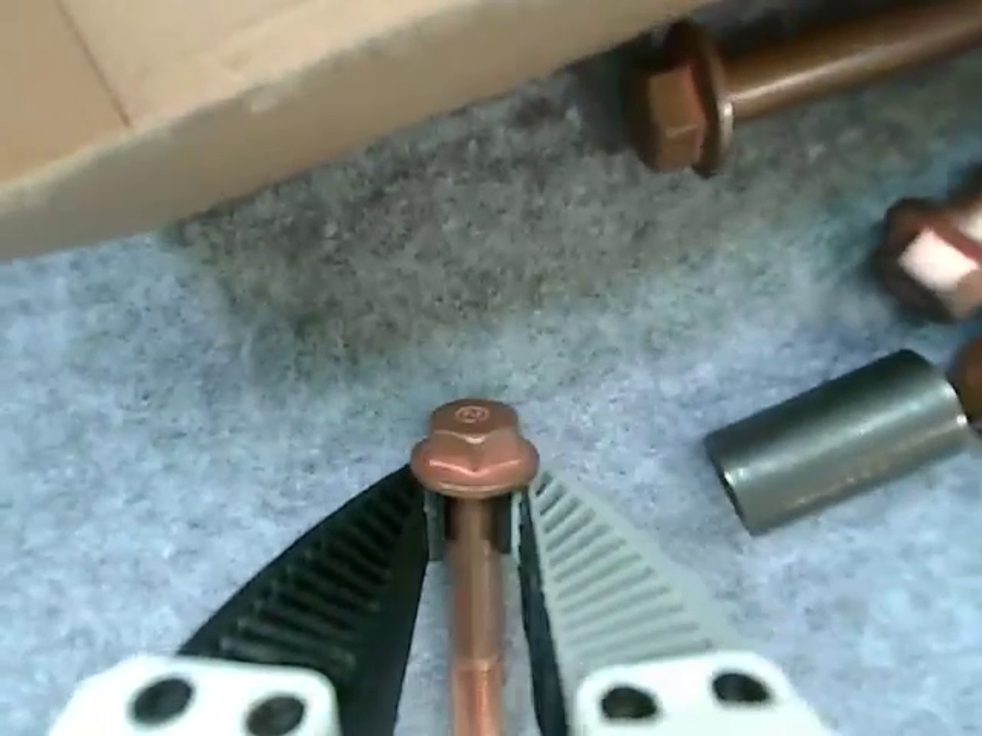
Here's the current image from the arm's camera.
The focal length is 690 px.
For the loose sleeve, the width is 1.7cm.
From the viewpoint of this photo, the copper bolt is 10.0cm away.
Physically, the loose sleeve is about 3.5cm in length.
